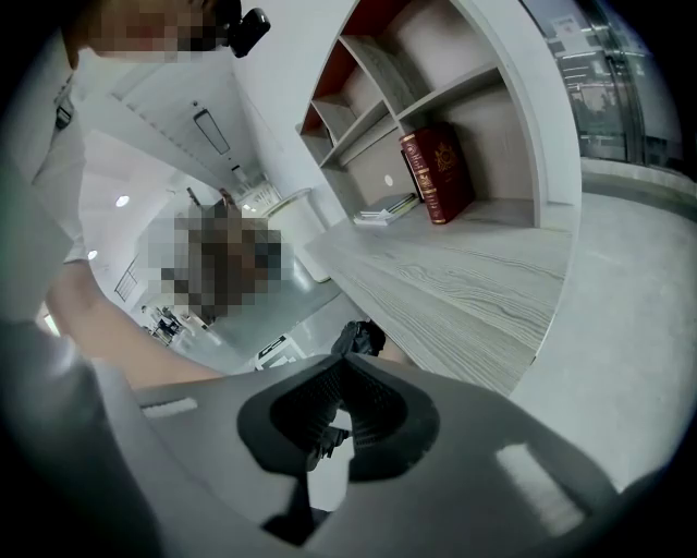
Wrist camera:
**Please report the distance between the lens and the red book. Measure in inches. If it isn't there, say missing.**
12.7 in.

